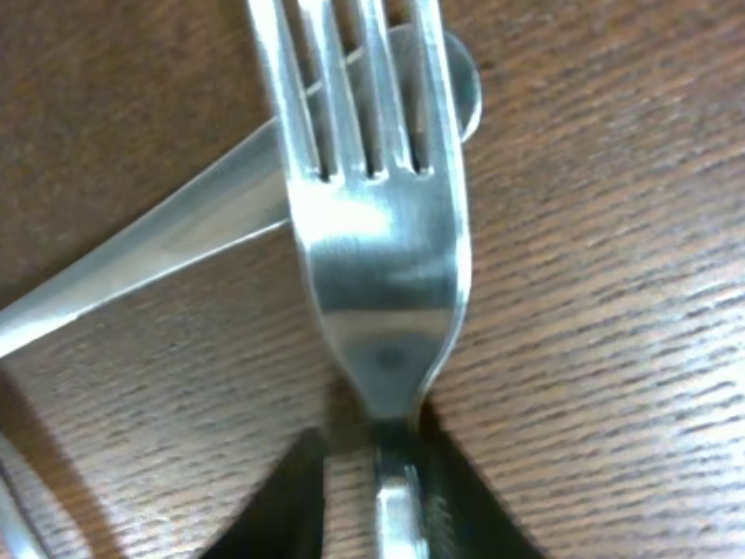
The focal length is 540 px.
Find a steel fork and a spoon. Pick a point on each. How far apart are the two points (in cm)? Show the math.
Steel fork: pixel (377, 196), depth ≈ 8.1 cm
Spoon: pixel (229, 204), depth ≈ 8.9 cm
Difference across the image ≈ 2.4 cm
Depth difference = 8.9 - 8.1 = 0.8 cm
Straight-line distance = sqrt(difference across the image^2 + depth difference^2) = sqrt(2.4^2 + 0.8^2) = 2.5 cm
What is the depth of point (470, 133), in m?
0.080
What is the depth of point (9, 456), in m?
0.113
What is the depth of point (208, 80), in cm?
8.3
